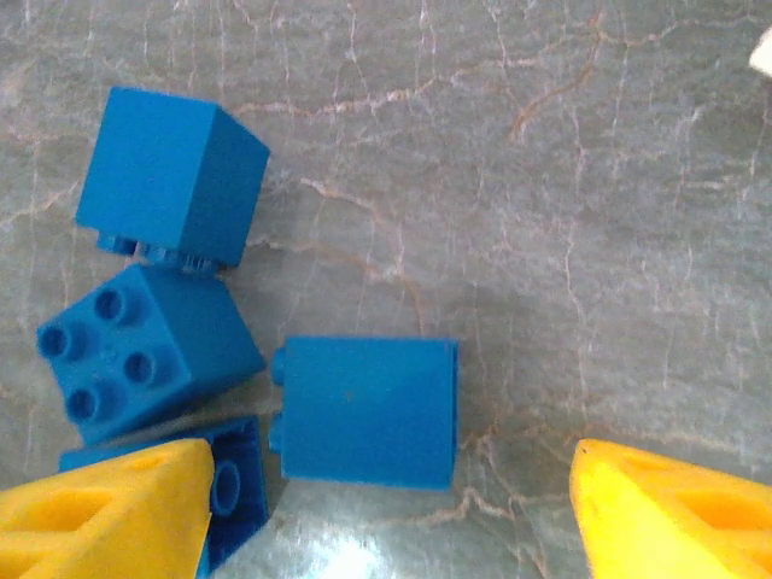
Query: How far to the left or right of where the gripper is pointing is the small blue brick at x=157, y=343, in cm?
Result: left: 5.3 cm
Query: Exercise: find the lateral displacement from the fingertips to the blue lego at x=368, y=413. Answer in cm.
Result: left: 0.5 cm
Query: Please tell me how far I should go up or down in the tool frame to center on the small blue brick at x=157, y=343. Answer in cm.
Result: up: 1.4 cm
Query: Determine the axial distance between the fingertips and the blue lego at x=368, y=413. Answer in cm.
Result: 1.2 cm
